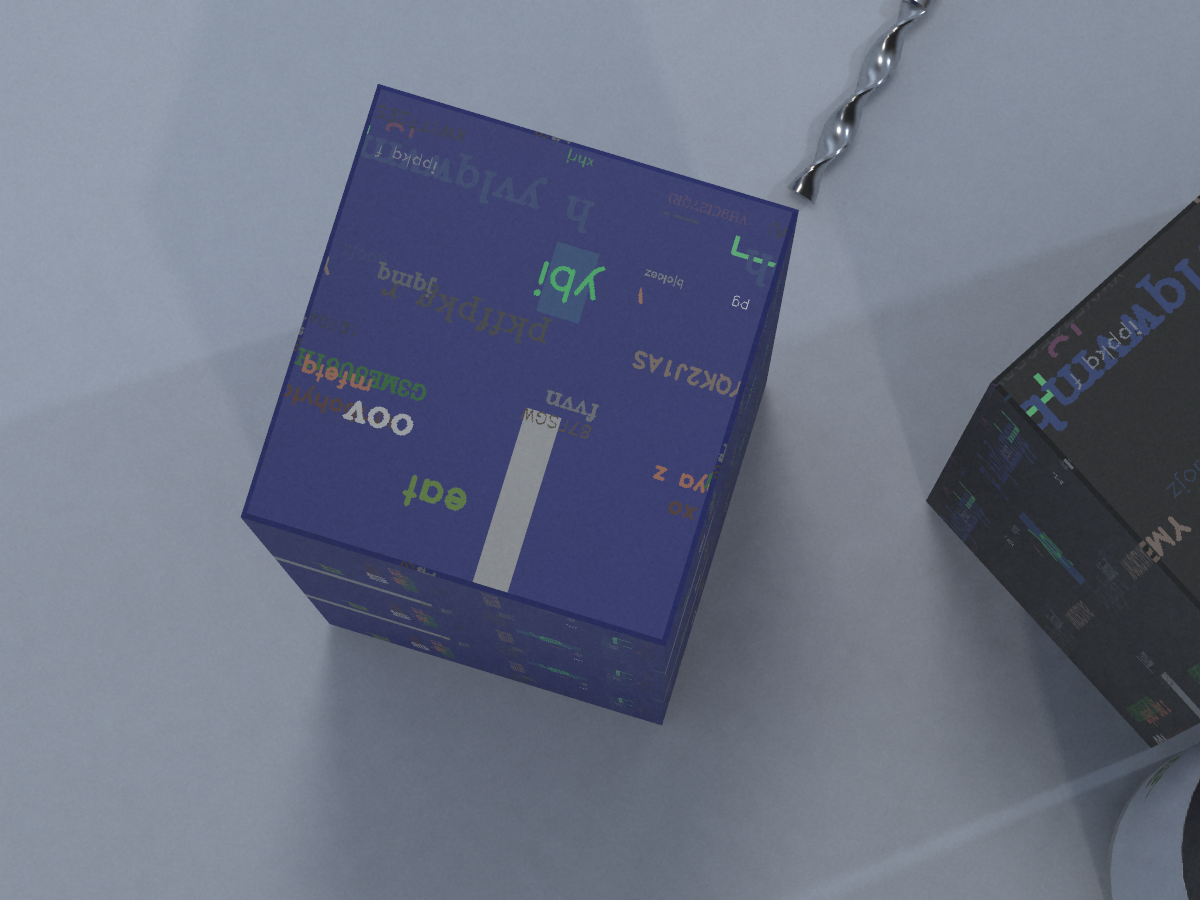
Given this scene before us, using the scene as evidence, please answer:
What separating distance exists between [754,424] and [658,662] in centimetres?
17.1

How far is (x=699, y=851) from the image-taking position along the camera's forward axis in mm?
884

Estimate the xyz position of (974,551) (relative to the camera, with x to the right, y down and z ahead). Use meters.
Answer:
(0.071, 0.019, 0.886)

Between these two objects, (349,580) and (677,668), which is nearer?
(349,580)

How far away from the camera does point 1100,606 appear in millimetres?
802

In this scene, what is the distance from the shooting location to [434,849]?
0.884 metres

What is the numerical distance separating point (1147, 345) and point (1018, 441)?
0.031 meters

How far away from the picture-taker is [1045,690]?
887mm

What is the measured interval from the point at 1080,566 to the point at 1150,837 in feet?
0.172

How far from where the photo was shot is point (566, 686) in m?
0.857

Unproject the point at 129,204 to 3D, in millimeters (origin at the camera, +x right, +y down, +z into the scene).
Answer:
(-91, -48, 900)

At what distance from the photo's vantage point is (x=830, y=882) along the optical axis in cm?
88.3

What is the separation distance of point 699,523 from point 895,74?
0.228m

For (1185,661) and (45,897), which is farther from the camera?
(45,897)

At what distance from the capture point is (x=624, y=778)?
88.6 centimetres

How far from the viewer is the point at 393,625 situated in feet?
2.741

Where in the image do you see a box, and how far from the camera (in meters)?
[521,401], 0.696 meters

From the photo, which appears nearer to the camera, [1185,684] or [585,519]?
[585,519]
